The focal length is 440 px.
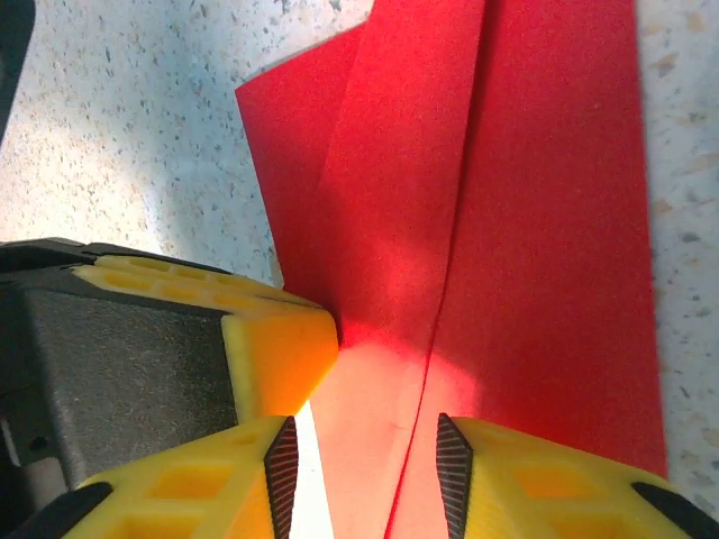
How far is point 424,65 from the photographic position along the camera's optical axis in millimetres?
86

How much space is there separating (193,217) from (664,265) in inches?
5.69

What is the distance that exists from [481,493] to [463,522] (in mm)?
14

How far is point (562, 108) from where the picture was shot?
0.073 m

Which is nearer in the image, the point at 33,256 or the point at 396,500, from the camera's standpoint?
the point at 33,256

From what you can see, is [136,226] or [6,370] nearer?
[6,370]

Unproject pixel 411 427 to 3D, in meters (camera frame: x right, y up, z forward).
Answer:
(0.013, -0.040, 0.115)

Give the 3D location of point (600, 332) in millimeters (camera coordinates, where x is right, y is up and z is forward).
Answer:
(43, -11, 78)

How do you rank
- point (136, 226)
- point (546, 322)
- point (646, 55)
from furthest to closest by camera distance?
1. point (136, 226)
2. point (546, 322)
3. point (646, 55)

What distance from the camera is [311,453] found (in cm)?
15.1

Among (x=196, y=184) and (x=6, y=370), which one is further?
(x=196, y=184)

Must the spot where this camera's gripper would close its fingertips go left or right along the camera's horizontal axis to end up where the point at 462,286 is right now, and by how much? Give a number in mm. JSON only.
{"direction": "right", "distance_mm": 20}

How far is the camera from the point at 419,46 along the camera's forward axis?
8.6 centimetres

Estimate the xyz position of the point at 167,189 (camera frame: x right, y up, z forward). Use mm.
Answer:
(-75, 33, 169)

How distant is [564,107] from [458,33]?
0.024 metres

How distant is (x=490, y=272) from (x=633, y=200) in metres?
0.028

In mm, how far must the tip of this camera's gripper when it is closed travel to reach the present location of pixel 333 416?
46

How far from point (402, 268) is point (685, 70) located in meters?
0.061

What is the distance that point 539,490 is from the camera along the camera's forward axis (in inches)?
2.73

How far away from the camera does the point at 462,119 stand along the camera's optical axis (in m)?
0.084

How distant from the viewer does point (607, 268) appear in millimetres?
74

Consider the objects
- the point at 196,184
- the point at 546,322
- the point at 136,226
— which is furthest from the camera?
the point at 136,226

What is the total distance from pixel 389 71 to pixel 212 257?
97 millimetres

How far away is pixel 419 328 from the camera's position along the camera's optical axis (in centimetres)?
10.5

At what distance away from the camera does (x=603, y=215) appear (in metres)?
0.073

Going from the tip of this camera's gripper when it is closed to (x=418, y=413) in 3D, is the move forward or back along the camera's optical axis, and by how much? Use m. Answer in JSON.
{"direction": "forward", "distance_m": 0.019}

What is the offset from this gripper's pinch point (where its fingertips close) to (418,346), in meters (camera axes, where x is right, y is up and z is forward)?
(0.012, 0.017, 0.013)
